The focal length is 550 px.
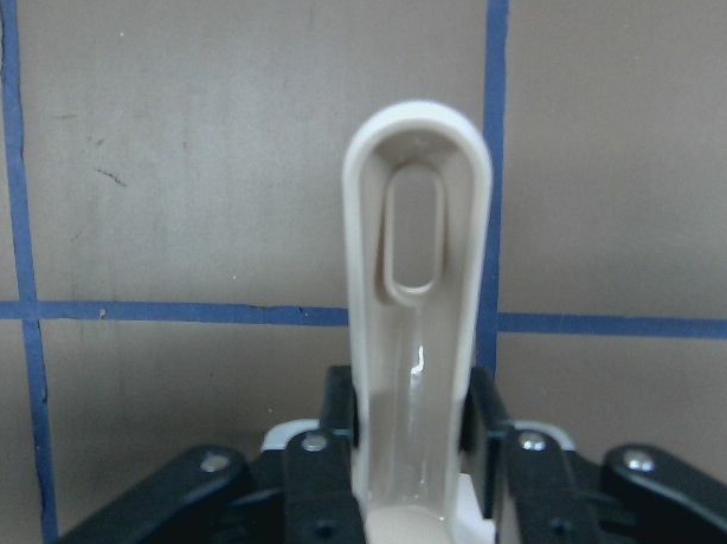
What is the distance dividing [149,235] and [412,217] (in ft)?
0.43

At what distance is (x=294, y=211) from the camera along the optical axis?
26.3 cm

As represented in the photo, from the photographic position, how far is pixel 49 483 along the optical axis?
0.973 feet

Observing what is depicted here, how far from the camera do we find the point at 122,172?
0.886 ft

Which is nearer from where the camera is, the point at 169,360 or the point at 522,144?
the point at 522,144

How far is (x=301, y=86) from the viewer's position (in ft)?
0.84

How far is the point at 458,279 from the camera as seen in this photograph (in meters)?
0.14

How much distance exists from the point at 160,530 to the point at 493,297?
19.8 cm

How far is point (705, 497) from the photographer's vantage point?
0.301 ft

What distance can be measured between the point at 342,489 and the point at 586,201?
0.20 meters

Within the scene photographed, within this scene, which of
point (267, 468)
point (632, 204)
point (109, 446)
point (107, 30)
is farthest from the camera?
point (109, 446)

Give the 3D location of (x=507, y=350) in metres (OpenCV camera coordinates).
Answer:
(0.068, 0.037, 0.259)

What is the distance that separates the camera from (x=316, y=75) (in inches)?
10.09

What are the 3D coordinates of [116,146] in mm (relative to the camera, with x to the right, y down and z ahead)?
(-121, -62, 269)

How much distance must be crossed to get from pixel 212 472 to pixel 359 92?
200mm

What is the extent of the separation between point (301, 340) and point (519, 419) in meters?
0.11

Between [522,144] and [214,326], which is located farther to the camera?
[214,326]

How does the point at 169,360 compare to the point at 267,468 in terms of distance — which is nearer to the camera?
the point at 267,468

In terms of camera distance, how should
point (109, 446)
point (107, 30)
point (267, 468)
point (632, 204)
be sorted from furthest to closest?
point (109, 446), point (107, 30), point (632, 204), point (267, 468)

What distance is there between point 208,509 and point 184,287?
194 millimetres

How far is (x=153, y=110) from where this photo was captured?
267mm

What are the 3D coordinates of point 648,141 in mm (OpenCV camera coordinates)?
(127, -58, 243)

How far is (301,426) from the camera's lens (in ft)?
0.38
